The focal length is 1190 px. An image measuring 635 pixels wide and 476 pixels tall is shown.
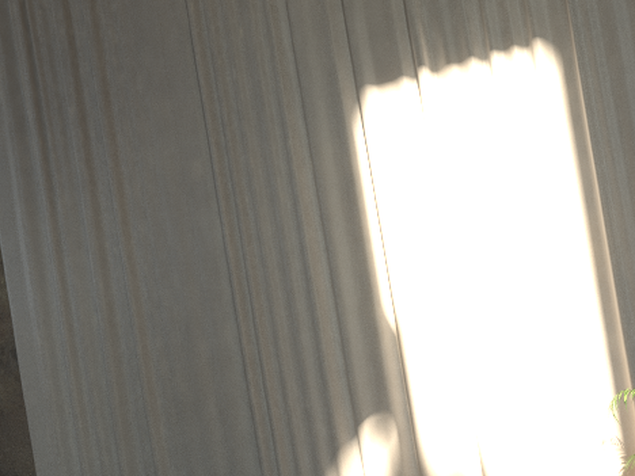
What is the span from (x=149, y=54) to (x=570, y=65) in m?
4.08

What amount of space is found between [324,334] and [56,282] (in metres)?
2.96

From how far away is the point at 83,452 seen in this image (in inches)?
467

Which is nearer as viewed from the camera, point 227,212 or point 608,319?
point 608,319

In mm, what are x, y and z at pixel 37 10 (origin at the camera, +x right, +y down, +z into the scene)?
(-2710, -2176, 12510)

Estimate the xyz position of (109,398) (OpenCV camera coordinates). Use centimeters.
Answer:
(-205, 158, 1189)

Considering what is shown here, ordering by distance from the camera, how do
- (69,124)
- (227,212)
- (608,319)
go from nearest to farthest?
(608,319) → (227,212) → (69,124)

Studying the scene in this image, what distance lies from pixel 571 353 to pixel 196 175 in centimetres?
398

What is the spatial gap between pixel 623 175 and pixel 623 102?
0.59m

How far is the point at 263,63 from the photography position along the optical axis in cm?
1134

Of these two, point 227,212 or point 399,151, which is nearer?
point 399,151

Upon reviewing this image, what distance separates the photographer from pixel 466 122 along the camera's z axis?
10.4 metres

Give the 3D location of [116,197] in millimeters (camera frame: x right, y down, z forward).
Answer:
(-1915, -362, 11888)

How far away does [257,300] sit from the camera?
11.2m

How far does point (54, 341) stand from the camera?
12227 mm

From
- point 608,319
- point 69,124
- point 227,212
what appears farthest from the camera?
point 69,124

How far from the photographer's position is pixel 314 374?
10.9 m

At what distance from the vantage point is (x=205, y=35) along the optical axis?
1169 centimetres

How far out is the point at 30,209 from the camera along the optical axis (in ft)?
40.7

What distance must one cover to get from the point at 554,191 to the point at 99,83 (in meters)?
4.65

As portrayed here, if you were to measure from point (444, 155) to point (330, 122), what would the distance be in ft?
3.77

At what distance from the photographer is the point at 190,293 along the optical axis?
11.5 m
